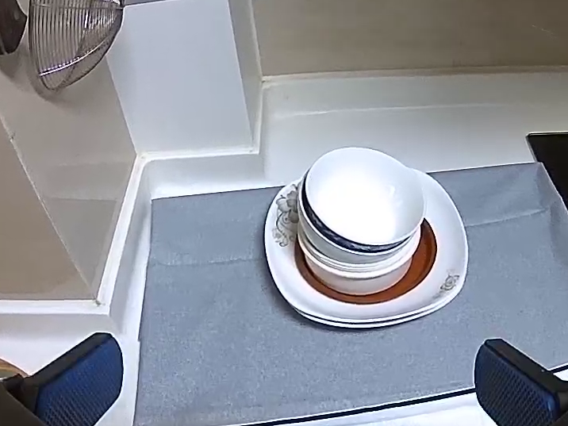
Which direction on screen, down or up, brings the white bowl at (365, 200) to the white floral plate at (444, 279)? down
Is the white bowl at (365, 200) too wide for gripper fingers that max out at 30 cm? no
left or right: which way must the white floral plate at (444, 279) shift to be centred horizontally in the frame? left
